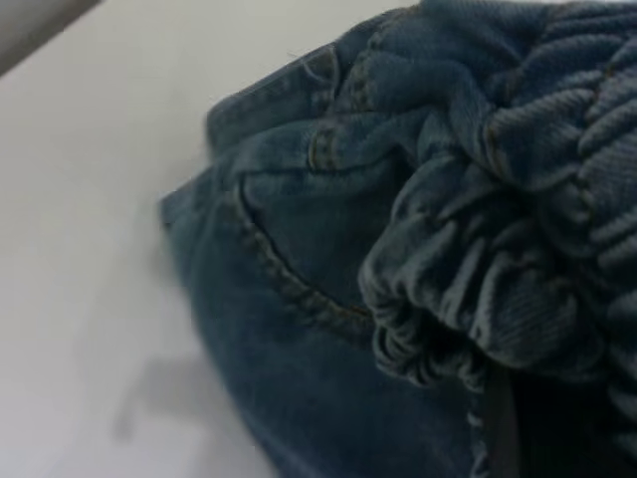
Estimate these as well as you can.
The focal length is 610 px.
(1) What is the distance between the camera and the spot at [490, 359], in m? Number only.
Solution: 0.116
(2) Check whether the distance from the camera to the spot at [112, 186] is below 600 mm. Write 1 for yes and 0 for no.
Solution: 1
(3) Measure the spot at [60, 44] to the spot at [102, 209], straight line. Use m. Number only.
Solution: 0.093
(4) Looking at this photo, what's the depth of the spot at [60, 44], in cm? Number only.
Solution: 31.9
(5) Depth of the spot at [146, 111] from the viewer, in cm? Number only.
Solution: 31.7
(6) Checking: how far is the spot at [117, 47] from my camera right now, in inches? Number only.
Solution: 12.7
